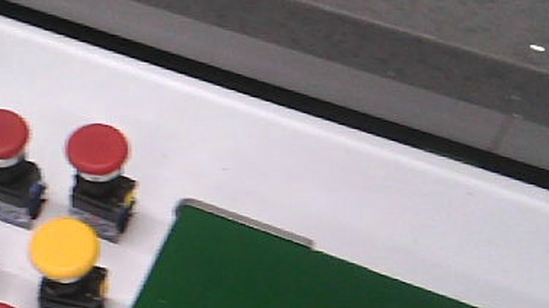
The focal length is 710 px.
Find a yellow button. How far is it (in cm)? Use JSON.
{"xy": [64, 244], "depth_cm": 37.9}
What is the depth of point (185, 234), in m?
0.393
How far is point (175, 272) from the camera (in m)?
0.381
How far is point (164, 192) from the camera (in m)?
0.495
